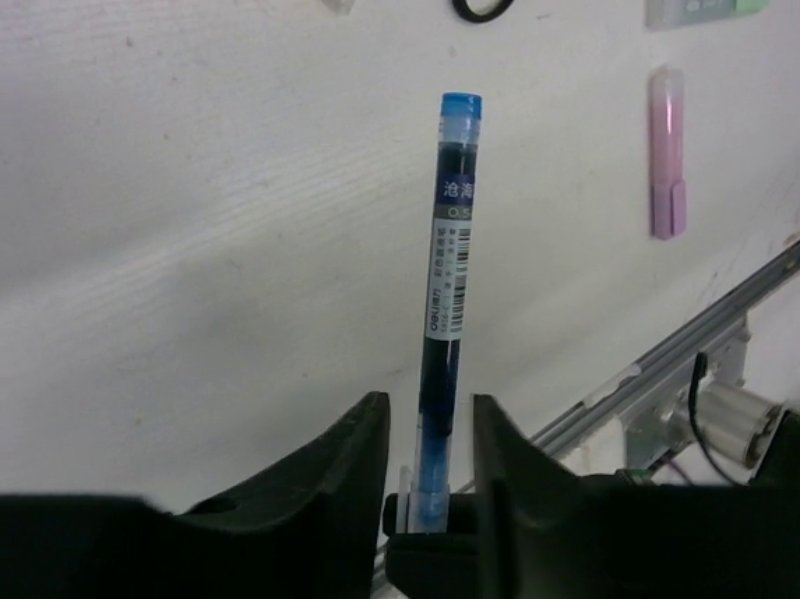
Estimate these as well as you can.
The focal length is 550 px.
Query: Quick one: lateral offset from the jaws to the blue pen at x=461, y=108 (metres)?
Result: 0.008 meters to the right
Query: what depth is the blue pen at x=461, y=108 at
A: 0.131 meters
B: 0.071 meters
C: 0.039 meters
Result: A
